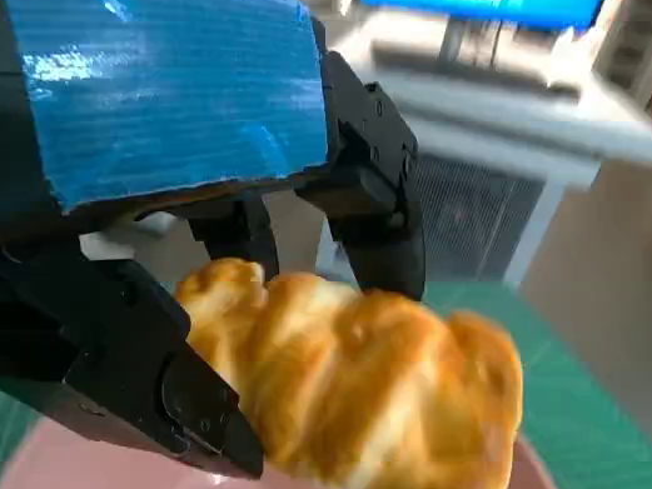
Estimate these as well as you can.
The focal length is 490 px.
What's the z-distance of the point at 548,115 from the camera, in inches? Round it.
Close to 34 in.
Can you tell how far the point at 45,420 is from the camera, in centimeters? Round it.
The camera is 17 cm from the point at 45,420.
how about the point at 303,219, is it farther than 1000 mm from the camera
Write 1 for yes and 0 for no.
1
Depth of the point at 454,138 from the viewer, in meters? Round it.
It's about 0.96 m away.
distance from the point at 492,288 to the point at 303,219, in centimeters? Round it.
Best guess: 120 cm.
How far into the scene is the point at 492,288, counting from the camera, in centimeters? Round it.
49 cm or so.
